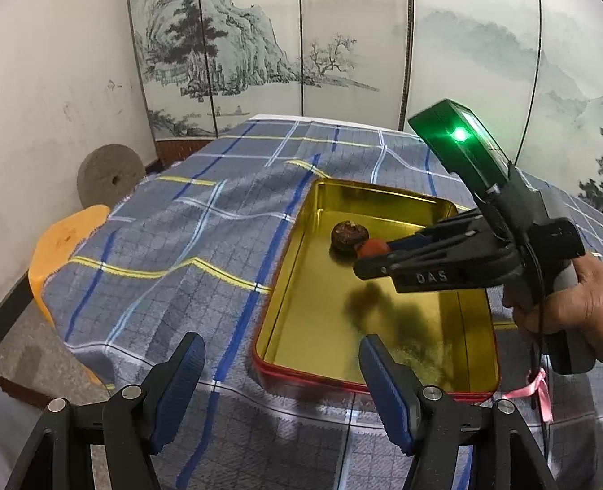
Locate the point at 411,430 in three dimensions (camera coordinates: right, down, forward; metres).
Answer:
(0.032, 0.051, 0.060)

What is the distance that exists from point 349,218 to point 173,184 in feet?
0.932

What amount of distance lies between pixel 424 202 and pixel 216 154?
392 millimetres

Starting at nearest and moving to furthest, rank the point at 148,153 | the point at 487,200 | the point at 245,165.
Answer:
the point at 487,200 → the point at 245,165 → the point at 148,153

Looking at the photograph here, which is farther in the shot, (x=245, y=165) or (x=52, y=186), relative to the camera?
(x=52, y=186)

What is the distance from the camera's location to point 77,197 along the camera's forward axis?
113.3 cm

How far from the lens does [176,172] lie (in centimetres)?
44.9

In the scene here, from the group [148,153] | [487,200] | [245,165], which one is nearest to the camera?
[487,200]

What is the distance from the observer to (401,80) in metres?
0.817

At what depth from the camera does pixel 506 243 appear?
118mm

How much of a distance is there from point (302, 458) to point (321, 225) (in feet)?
0.828

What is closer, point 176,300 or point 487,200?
point 487,200

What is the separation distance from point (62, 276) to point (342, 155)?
0.433 meters

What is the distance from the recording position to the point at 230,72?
114.1 cm

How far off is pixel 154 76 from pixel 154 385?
68.23 inches

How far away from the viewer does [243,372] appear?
190mm

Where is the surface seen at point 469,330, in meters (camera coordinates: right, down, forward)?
(0.151, 0.072, 0.202)

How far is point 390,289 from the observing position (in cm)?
26.0

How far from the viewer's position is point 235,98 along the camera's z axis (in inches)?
48.70

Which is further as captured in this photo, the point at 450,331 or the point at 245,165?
the point at 245,165

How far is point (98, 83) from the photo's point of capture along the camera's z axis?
1.035 metres

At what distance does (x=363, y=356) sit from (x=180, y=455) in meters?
0.147

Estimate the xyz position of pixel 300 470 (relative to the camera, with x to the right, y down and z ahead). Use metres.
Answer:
(0.003, 0.147, 0.136)
